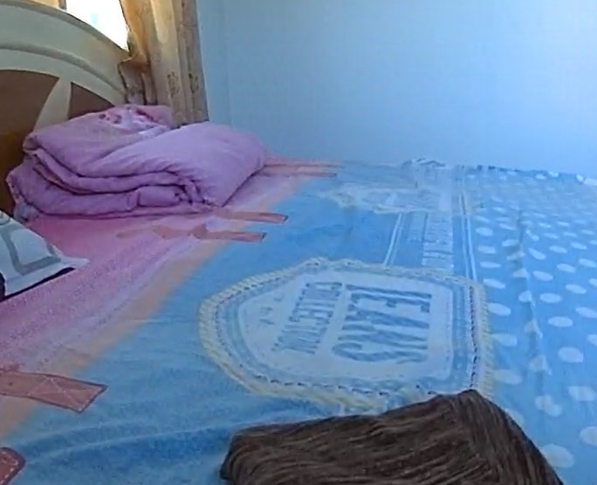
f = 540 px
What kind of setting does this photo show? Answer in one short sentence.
It shows a bed in a bedroom.

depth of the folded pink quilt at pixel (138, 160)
105.2 centimeters.

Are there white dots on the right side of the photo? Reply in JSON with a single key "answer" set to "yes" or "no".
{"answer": "yes"}

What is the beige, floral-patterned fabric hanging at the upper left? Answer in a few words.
A curtain

